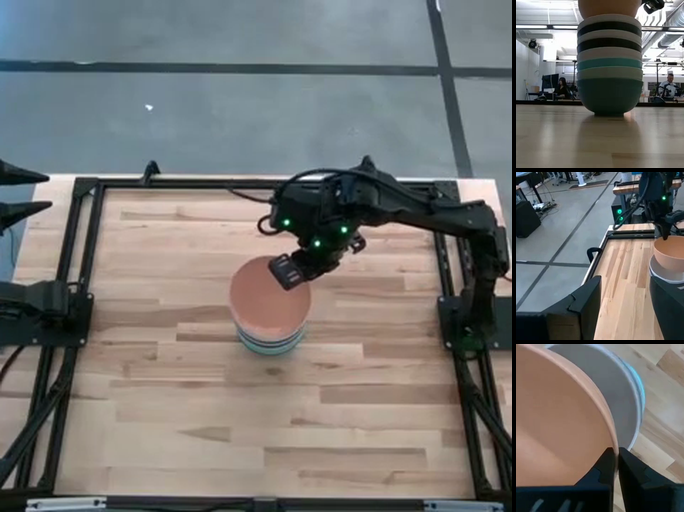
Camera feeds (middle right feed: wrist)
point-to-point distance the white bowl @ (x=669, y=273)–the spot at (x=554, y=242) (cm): 282.8
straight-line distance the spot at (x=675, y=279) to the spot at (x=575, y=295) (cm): 43.8
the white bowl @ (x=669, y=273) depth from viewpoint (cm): 44.4
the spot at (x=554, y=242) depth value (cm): 303.5
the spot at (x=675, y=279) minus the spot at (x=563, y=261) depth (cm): -203.6
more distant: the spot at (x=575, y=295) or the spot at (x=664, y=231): spot at (x=664, y=231)
